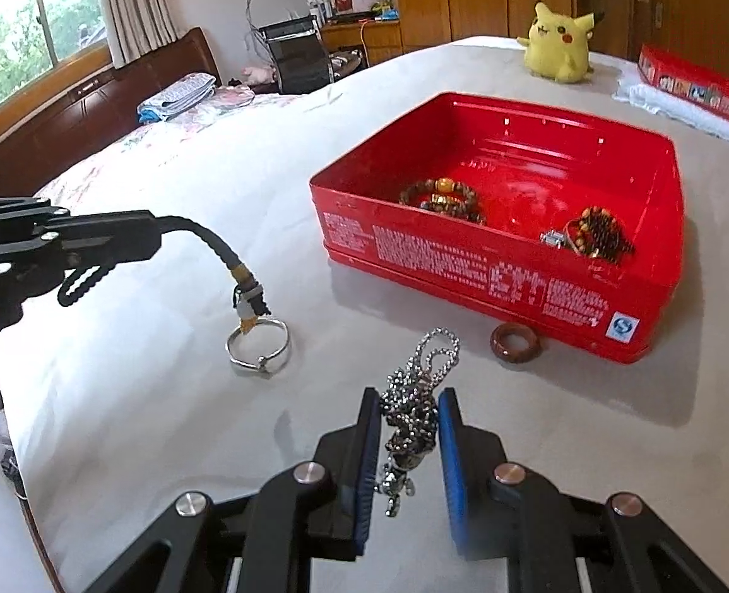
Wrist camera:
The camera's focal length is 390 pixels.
camera range to the surface at (550, 216) (inches): 11.8
the surface at (268, 21)/the surface at (93, 349) farther from lens: surface at (268, 21)
depth to the surface at (683, 513) (inches): 4.7
viewer distance to the surface at (440, 12) (inches): 72.2
est. distance the surface at (550, 216) to the surface at (683, 513) (inches): 10.0
